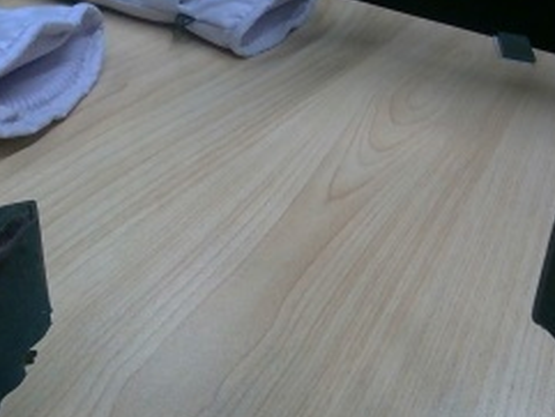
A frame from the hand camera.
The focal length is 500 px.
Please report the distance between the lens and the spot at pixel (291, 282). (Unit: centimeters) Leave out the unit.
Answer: 16.8
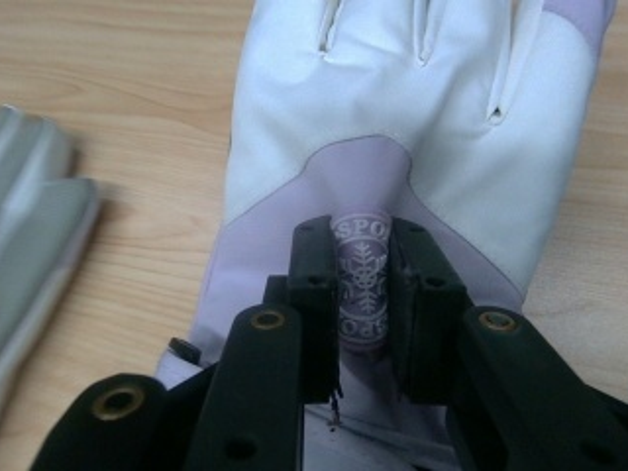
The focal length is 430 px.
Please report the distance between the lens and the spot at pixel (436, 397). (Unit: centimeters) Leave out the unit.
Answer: 7.7
